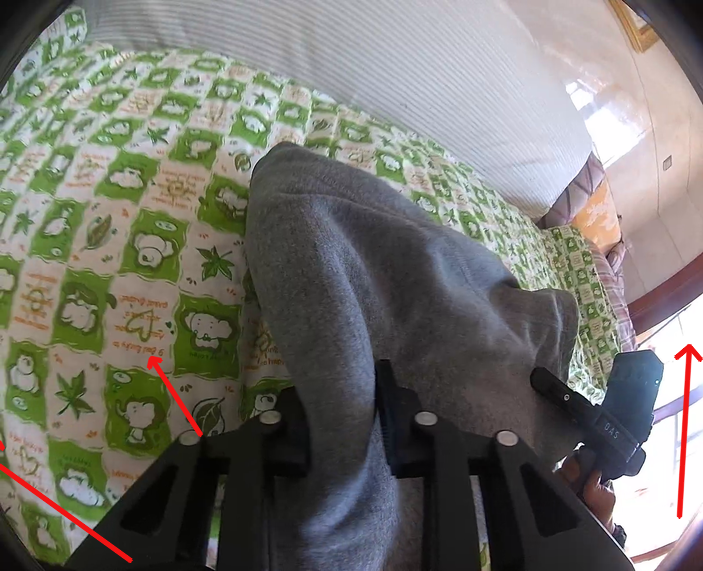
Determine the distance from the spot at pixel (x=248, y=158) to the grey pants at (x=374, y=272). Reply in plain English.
I get 5.6 inches.
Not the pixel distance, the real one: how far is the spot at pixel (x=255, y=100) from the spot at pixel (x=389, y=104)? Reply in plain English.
Estimated: 9.4 inches.
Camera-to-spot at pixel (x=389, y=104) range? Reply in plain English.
13.6 inches or so.
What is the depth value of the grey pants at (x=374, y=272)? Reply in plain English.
Around 5.4 inches.
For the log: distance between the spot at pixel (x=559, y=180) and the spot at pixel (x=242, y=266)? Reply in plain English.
It's about 30.0 inches.
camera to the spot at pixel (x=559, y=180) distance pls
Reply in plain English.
I'd estimate 19.7 inches.
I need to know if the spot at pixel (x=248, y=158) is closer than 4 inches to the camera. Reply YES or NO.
NO
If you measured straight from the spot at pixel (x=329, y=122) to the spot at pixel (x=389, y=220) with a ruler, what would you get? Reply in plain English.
Somewhere around 7.5 inches.
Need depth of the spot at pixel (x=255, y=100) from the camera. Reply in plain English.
I'd say 8.0 inches.
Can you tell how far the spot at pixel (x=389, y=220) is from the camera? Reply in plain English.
It's roughly 5.7 inches from the lens.
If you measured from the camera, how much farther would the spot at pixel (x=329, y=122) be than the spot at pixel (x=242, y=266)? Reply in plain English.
3.9 inches more distance.
